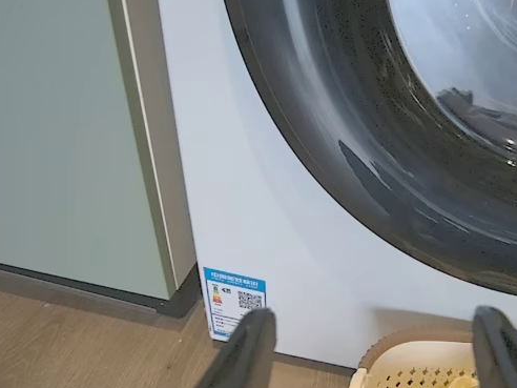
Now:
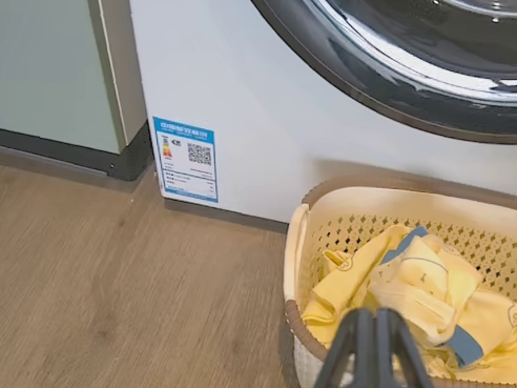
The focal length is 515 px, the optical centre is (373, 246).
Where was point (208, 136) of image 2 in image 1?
[259, 285]
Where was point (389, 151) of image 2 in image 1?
[453, 302]
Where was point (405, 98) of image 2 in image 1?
[467, 258]
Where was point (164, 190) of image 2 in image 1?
[213, 333]
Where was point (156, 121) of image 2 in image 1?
[206, 271]
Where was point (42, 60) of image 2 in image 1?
[93, 215]
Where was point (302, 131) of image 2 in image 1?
[357, 281]
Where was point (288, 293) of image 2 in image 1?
out of view
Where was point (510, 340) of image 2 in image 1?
out of view
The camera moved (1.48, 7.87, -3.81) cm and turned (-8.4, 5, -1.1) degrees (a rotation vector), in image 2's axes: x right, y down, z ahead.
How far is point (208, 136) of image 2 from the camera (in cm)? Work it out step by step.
In image 1: (259, 285)
Lens distortion: small
Without the rotation = (259, 285) rotated by (8.4, -5, 1.1) degrees = (211, 207)
Parallax in y = 207 - 136 = 71 px
Pixels from centre = 207 - 246 = -39 px
Depth = (focal length × move down - pixels from centre × move ahead) / parallax = (515 × 7.87 - (-39) × (-3.81)) / 71 = (4053.05 - 148.59) / 71 = 3904.46 / 71 = 55.0 cm
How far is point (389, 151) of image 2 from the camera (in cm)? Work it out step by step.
In image 1: (453, 302)
Lens distortion: small
Without the rotation = (453, 302) rotated by (8.4, -5, 1.1) degrees = (407, 227)
Parallax in y = 227 - 151 = 76 px
Pixels from centre = 227 - 246 = -19 px
Depth = (focal length × move down - pixels from centre × move ahead) / parallax = (515 × 7.87 - (-19) × (-3.81)) / 76 = (4053.05 - 72.39) / 76 = 3980.66 / 76 = 52.4 cm
